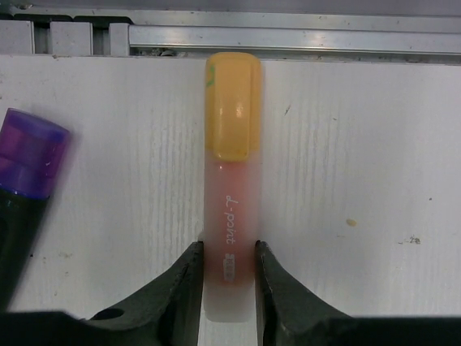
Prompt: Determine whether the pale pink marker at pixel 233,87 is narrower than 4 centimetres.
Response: Yep

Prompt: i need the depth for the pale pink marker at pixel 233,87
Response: Maybe 12.6 centimetres.

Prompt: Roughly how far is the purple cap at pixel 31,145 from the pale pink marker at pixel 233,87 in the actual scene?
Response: 8.9 centimetres or so.

